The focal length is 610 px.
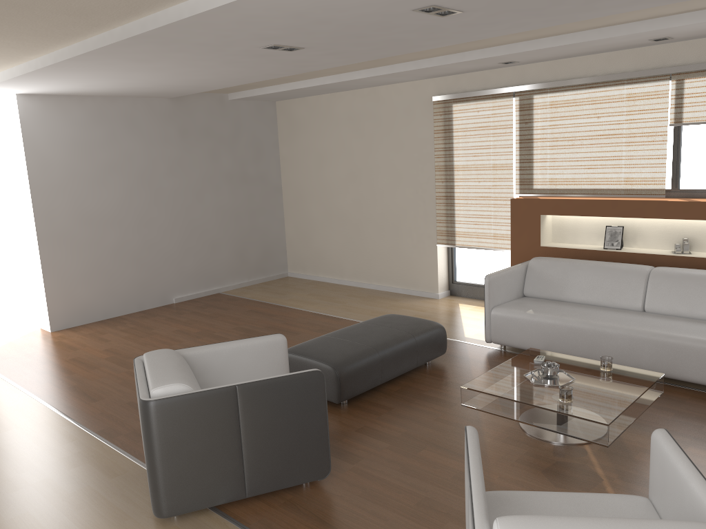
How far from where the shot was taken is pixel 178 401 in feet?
9.50

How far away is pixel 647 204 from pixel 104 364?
5.01m

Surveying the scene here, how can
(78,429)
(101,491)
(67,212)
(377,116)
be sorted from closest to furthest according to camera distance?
(101,491) → (78,429) → (67,212) → (377,116)

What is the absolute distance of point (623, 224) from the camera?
5.76 metres

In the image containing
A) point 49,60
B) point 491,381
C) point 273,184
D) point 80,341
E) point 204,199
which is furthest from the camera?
point 273,184

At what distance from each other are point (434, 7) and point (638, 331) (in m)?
2.72

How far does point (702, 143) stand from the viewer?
17.4 ft

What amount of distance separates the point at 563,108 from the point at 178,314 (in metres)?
4.71

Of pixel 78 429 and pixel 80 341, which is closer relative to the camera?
pixel 78 429

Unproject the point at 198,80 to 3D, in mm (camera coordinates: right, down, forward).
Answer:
(-1484, -1776, 5889)

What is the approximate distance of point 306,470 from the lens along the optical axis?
320 cm

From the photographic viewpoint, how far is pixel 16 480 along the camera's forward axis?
3.51 metres

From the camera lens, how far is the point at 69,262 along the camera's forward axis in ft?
22.0

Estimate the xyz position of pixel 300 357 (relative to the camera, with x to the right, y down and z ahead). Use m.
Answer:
(-0.37, 0.67, 4.40)

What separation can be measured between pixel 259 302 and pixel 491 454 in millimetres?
4466

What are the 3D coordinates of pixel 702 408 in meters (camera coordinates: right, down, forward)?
(2.27, 0.93, 3.97)

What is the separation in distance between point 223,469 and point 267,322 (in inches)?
141

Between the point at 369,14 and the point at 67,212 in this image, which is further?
the point at 67,212

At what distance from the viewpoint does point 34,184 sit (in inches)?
251

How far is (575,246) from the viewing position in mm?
5993

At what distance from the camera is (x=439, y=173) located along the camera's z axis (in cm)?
689

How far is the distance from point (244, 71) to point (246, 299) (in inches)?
122

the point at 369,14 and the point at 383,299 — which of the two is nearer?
the point at 369,14
